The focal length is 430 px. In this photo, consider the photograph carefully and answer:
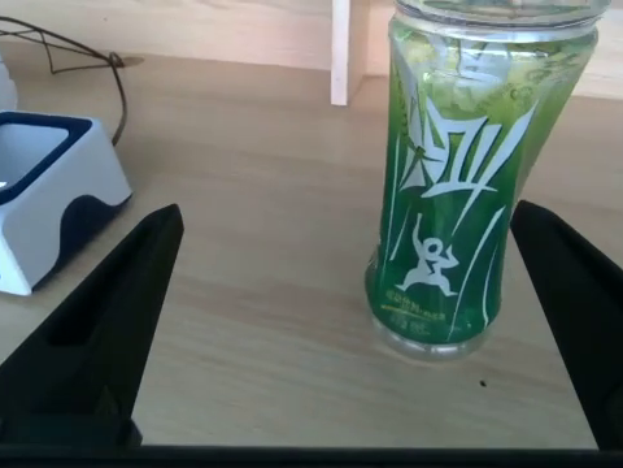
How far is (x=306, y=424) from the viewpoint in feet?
0.624

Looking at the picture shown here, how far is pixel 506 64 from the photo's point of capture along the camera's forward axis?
12.6 centimetres

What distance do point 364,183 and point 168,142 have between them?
201mm

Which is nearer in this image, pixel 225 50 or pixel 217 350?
pixel 217 350

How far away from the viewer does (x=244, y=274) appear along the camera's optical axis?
26.5 centimetres

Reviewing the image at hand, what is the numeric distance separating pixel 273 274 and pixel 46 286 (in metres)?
0.142

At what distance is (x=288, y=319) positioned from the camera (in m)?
0.237

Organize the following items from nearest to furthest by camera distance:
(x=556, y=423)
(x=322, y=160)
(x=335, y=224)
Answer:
(x=556, y=423), (x=335, y=224), (x=322, y=160)

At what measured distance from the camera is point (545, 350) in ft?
0.705

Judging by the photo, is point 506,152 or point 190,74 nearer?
point 506,152

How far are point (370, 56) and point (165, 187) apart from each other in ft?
0.908

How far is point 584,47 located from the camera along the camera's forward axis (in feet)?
0.421

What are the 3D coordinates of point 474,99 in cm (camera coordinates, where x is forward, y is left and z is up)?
(13.3, -5.1, 4.2)

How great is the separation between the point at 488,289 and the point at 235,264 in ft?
0.499

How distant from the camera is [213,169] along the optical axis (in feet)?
1.208

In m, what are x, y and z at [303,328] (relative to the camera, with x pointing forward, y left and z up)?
(0.231, 0.004, -0.051)

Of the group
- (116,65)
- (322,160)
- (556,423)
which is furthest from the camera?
(116,65)

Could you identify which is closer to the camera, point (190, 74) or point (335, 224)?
point (335, 224)

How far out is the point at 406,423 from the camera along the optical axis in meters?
0.189

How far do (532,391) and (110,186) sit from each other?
0.295 meters

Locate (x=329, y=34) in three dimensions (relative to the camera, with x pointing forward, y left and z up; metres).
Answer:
(0.483, -0.020, 0.226)

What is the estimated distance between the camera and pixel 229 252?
0.281 meters

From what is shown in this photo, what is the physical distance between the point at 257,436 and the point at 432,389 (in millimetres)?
84
